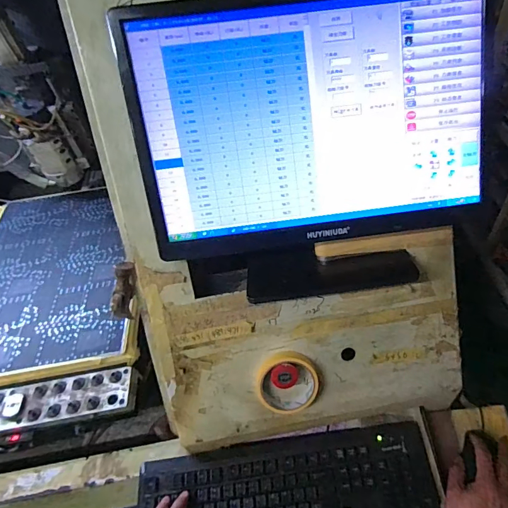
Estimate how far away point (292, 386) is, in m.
0.56
